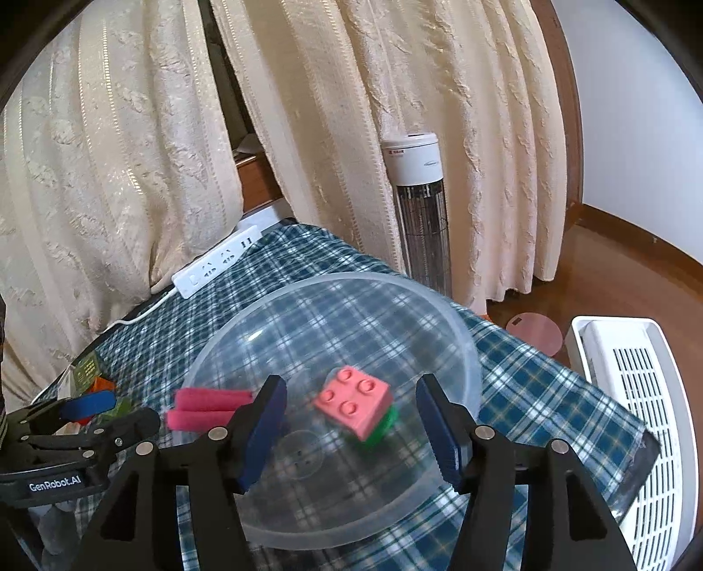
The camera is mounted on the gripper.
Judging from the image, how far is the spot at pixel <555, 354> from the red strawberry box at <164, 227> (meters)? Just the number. not in view
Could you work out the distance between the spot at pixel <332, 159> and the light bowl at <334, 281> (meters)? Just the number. 0.323
